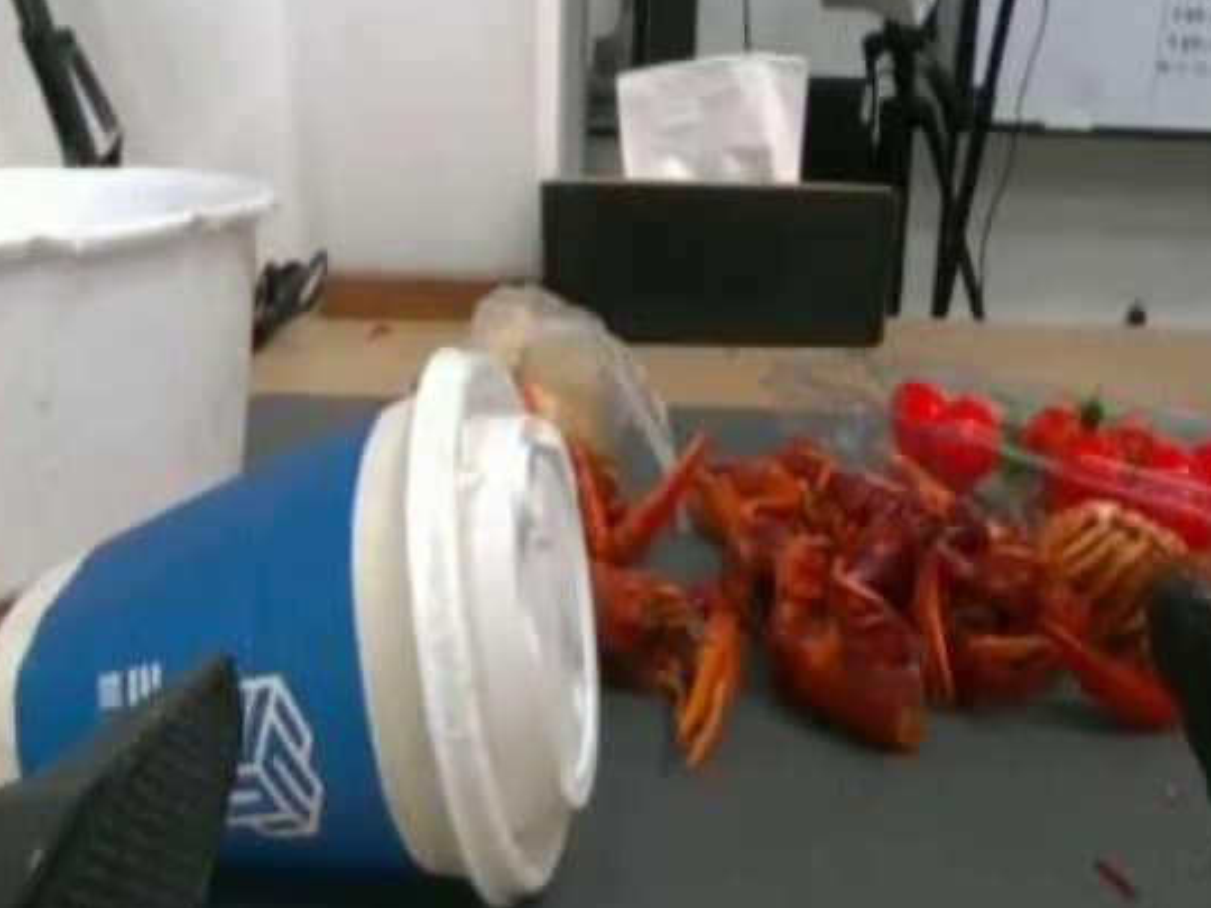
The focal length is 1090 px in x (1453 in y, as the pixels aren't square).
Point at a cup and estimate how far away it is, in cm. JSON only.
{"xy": [281, 678], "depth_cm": 20.4}
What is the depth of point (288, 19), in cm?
75.9
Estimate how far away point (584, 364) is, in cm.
43.9
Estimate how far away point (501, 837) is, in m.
0.20
